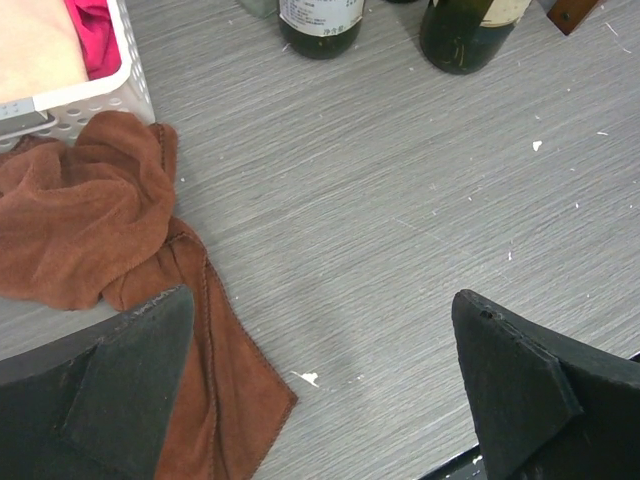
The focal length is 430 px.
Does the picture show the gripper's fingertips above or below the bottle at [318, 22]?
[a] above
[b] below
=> [b]
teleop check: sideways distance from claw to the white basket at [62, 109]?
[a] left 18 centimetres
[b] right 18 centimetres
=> [a]
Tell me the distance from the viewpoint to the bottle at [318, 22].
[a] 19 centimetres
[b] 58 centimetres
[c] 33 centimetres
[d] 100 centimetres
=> [c]
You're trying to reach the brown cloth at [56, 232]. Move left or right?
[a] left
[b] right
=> [a]
